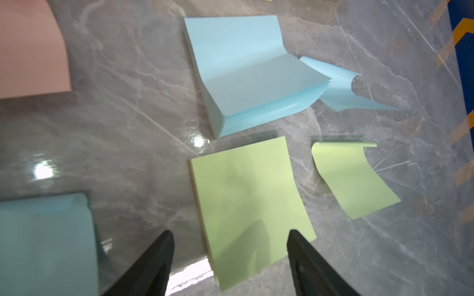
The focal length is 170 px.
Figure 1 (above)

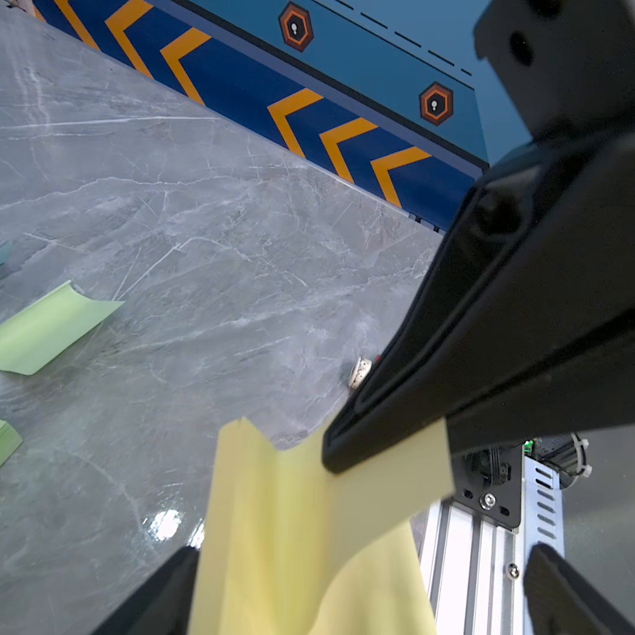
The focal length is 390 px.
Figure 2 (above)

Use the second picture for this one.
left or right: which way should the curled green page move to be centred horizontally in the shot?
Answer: right
